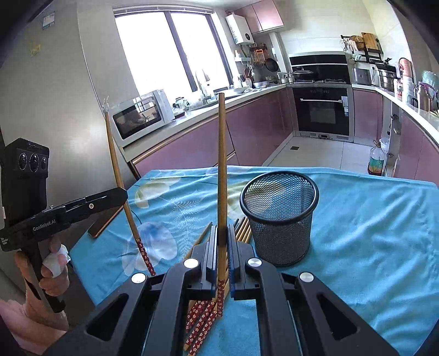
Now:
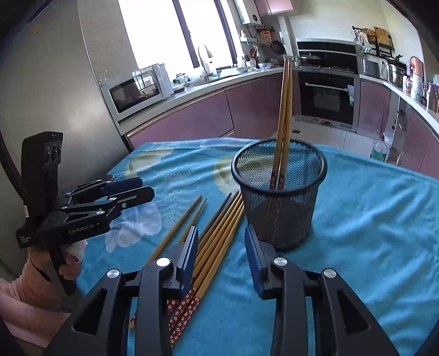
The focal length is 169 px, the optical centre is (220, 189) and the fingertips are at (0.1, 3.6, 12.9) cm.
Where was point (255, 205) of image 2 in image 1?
[260, 231]
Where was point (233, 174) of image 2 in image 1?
[241, 206]
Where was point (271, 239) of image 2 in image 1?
[275, 257]
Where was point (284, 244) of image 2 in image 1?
[285, 261]
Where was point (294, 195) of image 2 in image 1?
[291, 220]
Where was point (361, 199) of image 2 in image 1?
[356, 213]
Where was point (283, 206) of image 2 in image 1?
[283, 230]
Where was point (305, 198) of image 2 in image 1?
[301, 223]
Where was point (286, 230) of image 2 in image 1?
[287, 249]
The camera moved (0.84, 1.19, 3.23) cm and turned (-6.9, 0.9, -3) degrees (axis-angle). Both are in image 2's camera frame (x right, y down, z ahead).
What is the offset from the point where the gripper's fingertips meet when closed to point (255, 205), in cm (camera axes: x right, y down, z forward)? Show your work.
In image 1: (260, 231)
Lens distortion: small
With the camera's turn undone = (260, 231) rotated by (6.9, -0.9, 3) degrees = (255, 212)
Shift in y = 212 - 205 = 7 px, too small to triangulate
Estimated depth ≈ 14.8 cm
Right of the camera = (x - centre x) × depth / focal length = (255 - 220) × 14.8 / 169 = 3.1 cm
Down from the camera = (y - centre y) × depth / focal length = (205 - 189) × 14.8 / 169 = 1.4 cm
Offset = (right, down, depth) - fingertips = (3.1, 1.4, 14.8) - (0.1, 3.6, 12.9) = (3.0, -2.2, 1.9) cm
Between the fingers? no
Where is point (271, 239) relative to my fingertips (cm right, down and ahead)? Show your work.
In image 1: (275, 257)
Lens distortion: small
With the camera's turn undone = (275, 257) rotated by (6.9, -0.9, 3) degrees = (267, 237)
Shift in x = 267 - 271 = -4 px, too small to triangulate
Estimated depth ≈ 17.3 cm
Right of the camera ≈ 5.6 cm
Down from the camera ≈ 5.4 cm
Offset = (right, down, depth) - fingertips = (5.6, 5.4, 17.3) - (0.1, 3.6, 12.9) = (5.5, 1.8, 4.4) cm
Between the fingers? no
